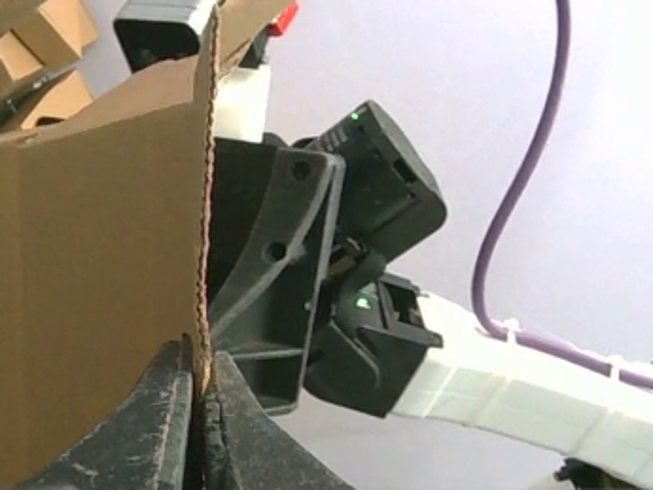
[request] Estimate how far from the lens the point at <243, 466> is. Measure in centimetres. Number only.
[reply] 8.4
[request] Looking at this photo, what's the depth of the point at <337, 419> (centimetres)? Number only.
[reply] 86.4
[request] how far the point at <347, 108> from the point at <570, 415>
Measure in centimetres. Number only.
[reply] 45.7
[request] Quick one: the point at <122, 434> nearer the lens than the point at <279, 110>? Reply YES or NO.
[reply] YES
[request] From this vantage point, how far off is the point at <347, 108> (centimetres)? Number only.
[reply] 80.8
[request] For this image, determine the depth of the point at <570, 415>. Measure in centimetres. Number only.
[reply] 43.7
